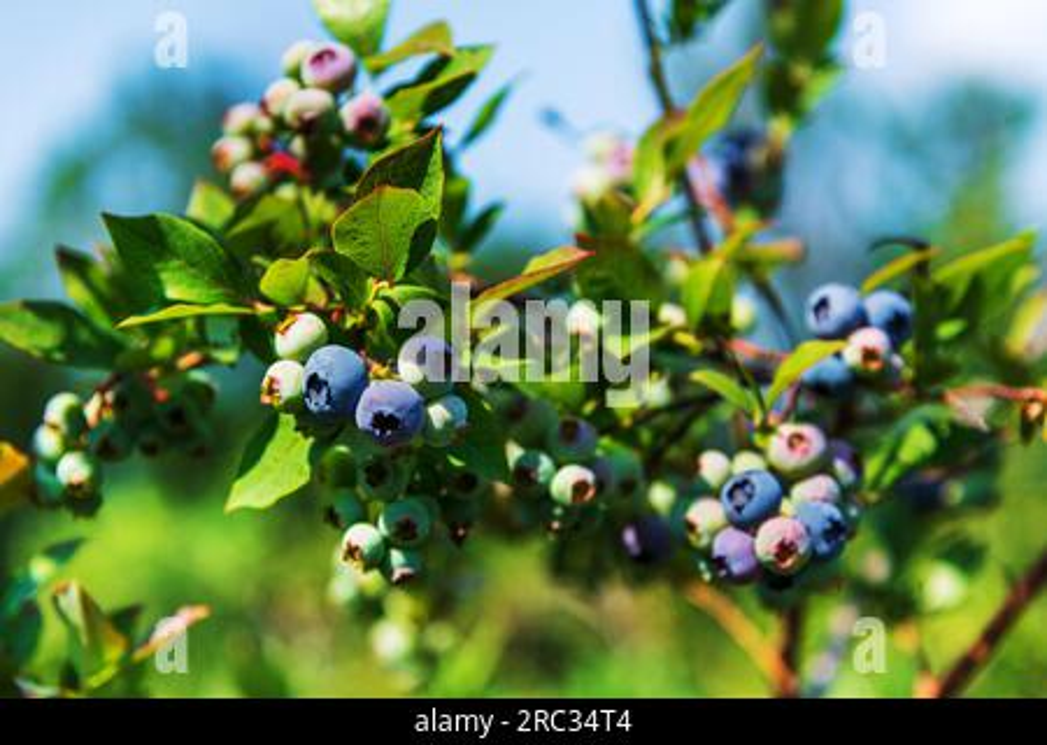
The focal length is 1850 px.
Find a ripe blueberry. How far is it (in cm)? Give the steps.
Pixel: (333, 382)
Edges: (329, 420), (340, 348)
Size in pixels = √((340 − 329)² + (420 − 348)²) = 73 px
Actual size ≈ 1.2 cm
Distance = focal length × actual size / size in pixels = 1850 × 1.2 / 73 = 30.4 cm
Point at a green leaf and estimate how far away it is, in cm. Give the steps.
Pixel: (175, 259)
Edges: (103, 217), (238, 292)
Size in pixels = √((238 − 103)² + (292 − 217)²) = 154 px
Actual size ≈ 2.8 cm
Distance = focal length × actual size / size in pixels = 1850 × 2.8 / 154 = 33.6 cm
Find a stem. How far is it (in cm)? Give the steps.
Pixel: (789, 655)
Edges: (787, 697), (794, 606)
Size in pixels = √((794 − 787)² + (697 − 606)²) = 91 px
Actual size ≈ 2.3 cm
Distance = focal length × actual size / size in pixels = 1850 × 2.3 / 91 = 46.8 cm
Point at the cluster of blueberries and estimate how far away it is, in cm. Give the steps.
Pixel: (382, 434)
Edges: (315, 315), (419, 569)
Size in pixels = √((419 − 315)² + (569 − 315)²) = 274 px
Actual size ≈ 4.7 cm
Distance = focal length × actual size / size in pixels = 1850 × 4.7 / 274 = 31.7 cm
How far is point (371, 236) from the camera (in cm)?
31.8
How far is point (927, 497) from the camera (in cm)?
49.2
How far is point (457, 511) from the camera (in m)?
0.348
